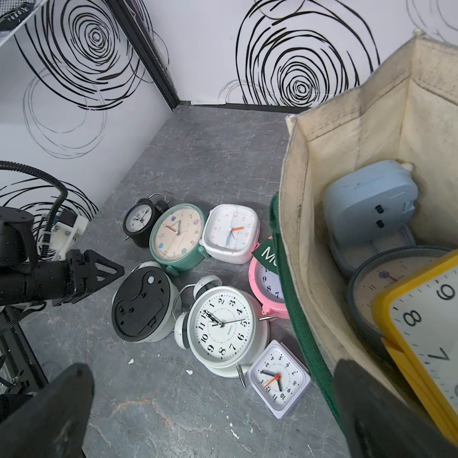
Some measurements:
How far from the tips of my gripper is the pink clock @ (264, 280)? ~29.9cm
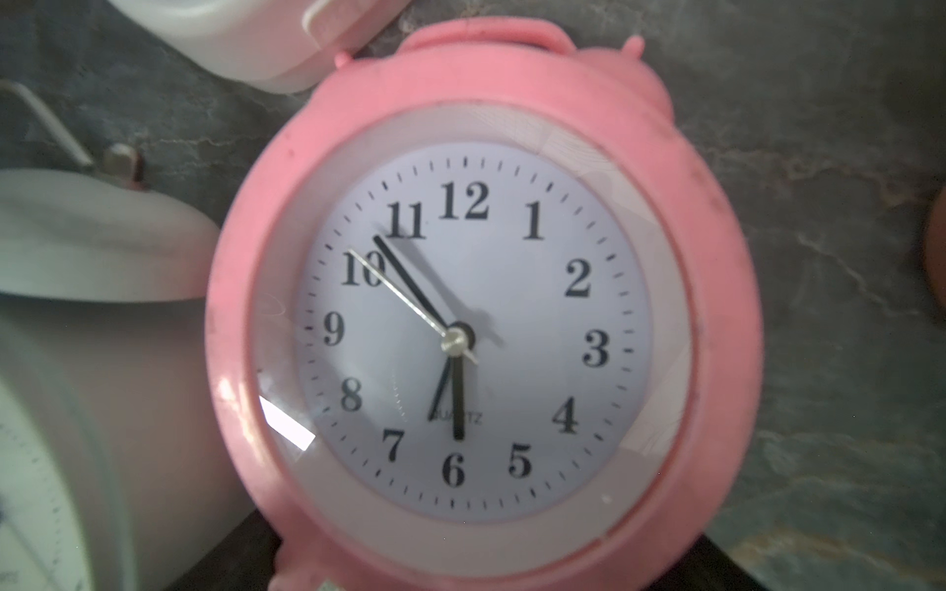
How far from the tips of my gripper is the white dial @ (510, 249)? ~6.5cm
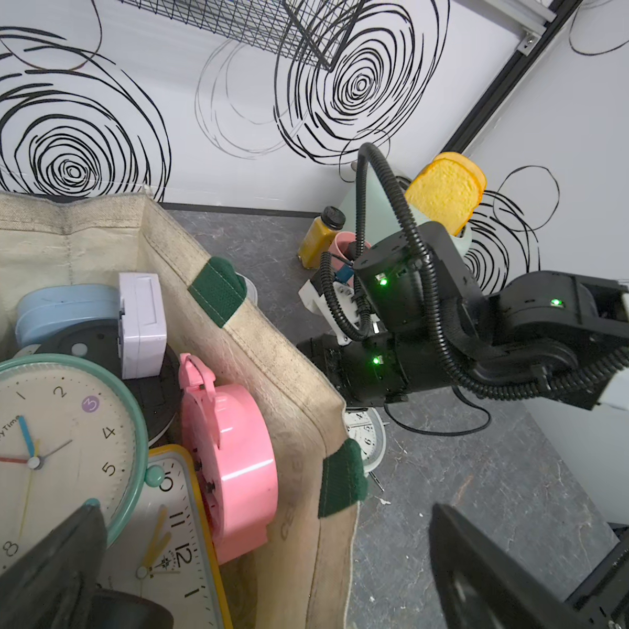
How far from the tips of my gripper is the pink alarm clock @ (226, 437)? ~12.7cm
